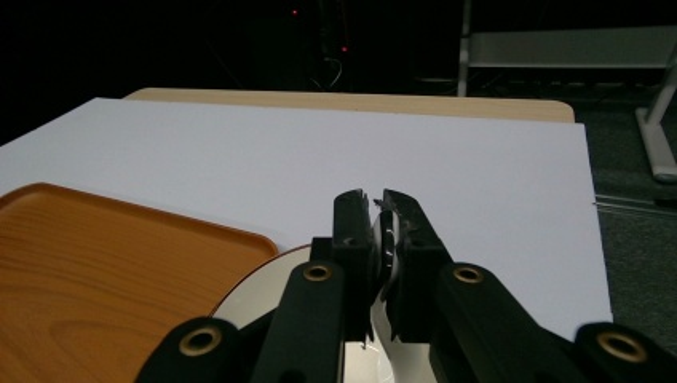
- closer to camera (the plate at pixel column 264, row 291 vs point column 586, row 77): plate at pixel column 264, row 291
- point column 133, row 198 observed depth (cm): 37.8
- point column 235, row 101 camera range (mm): 592
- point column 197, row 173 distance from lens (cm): 39.9
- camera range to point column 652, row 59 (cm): 139.4
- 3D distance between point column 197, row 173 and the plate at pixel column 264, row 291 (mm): 269
